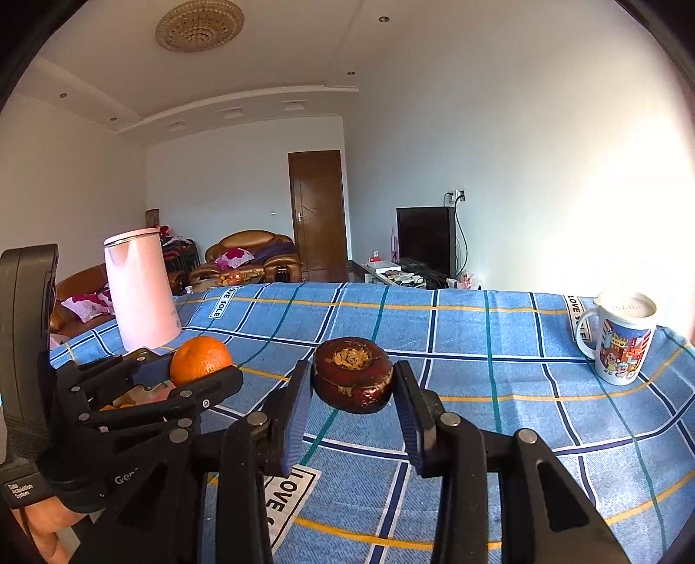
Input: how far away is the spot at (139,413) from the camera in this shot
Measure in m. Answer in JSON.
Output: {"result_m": 0.08}
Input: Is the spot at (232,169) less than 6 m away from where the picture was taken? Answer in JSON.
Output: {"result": true}
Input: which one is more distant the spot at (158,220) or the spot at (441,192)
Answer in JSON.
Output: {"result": "spot at (158,220)"}
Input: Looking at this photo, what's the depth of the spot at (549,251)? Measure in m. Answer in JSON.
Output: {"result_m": 0.94}
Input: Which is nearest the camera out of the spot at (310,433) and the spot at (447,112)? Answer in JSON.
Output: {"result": "spot at (310,433)"}
